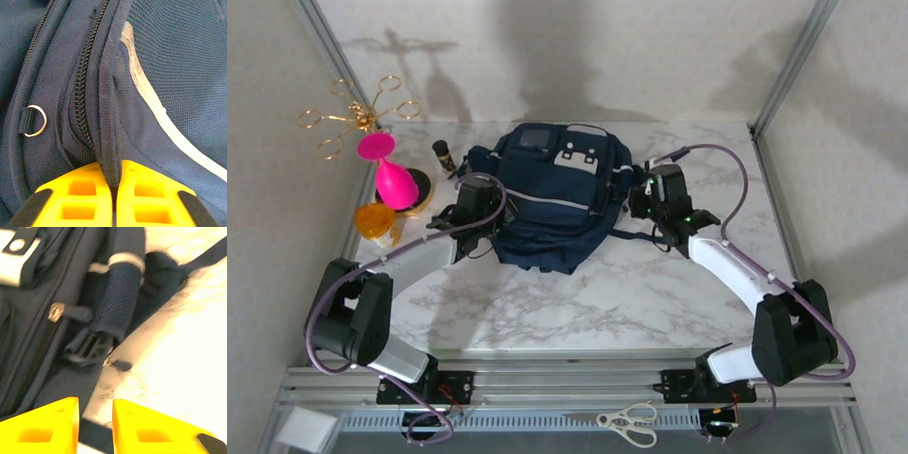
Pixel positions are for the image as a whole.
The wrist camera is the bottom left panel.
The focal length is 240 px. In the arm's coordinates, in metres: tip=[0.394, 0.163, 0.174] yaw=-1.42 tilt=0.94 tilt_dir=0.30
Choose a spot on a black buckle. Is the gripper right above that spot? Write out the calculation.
Black buckle: at (89, 348)
Where the gripper would land: (130, 432)
Gap right in the image ≈ -0.027 m
Gap up in the image ≈ 0.065 m
Image right, in the arm's axes = (cos(yaw), sin(yaw)) = (cos(-1.42), sin(-1.42)) = (0.150, -0.989)
Image up, in the arm's axes = (-sin(yaw), cos(yaw)) = (0.989, 0.150)
Move = gap right × image right + gap up × image up = -0.027 × (0.150, -0.989) + 0.065 × (0.989, 0.150) = (0.060, 0.036) m
Goal = tip + move = (0.394, 0.163) + (0.060, 0.036) = (0.454, 0.199) m
Distance to move = √(0.060² + 0.036²) = 0.070 m
Lined up (within 0.02 m)? 0.070 ≥ 0.02, so no
